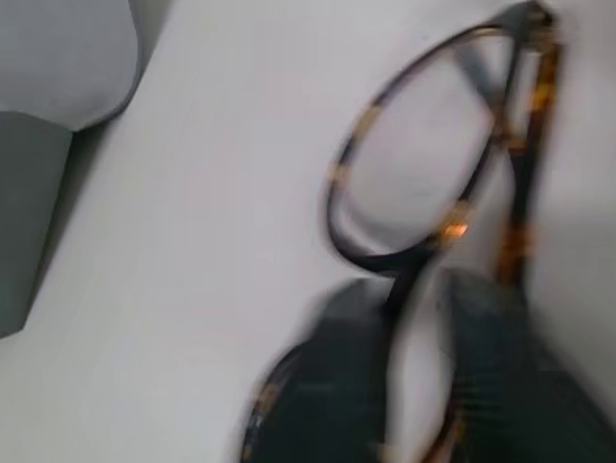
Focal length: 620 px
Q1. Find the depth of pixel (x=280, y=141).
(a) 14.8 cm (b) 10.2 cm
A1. a

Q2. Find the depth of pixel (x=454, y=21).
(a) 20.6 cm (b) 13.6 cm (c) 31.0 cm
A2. b

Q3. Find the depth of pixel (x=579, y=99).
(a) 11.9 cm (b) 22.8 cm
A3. a

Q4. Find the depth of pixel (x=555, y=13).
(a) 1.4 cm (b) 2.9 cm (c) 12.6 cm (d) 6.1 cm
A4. c

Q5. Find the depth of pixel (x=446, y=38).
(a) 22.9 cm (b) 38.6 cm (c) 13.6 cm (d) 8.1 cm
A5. c

